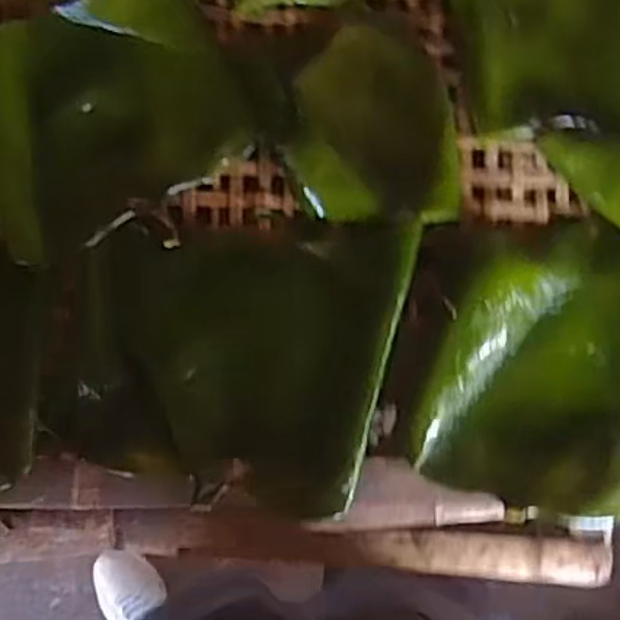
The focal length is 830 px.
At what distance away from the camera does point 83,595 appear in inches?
54.03

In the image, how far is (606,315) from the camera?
1.976ft

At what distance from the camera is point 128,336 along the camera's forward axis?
0.56 meters

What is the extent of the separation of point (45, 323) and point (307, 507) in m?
0.21

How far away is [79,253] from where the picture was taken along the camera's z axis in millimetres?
554

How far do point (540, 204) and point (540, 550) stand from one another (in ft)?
0.93

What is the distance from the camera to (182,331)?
0.56 meters

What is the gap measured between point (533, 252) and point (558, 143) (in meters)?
0.08

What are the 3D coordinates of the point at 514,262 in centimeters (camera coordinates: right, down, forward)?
(14.4, -3.2, 60.6)

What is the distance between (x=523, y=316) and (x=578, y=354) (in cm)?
4.7

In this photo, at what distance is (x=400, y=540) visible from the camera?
672 mm

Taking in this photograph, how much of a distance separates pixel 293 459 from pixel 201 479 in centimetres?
6.3

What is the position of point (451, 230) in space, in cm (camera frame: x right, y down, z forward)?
(9.9, -5.4, 60.2)

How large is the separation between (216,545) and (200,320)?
0.543 ft

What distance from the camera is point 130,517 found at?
58.1 centimetres

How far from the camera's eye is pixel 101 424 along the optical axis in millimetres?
556

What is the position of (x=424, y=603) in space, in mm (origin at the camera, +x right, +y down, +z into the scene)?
(92, 239, 667)

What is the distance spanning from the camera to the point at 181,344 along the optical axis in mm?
562
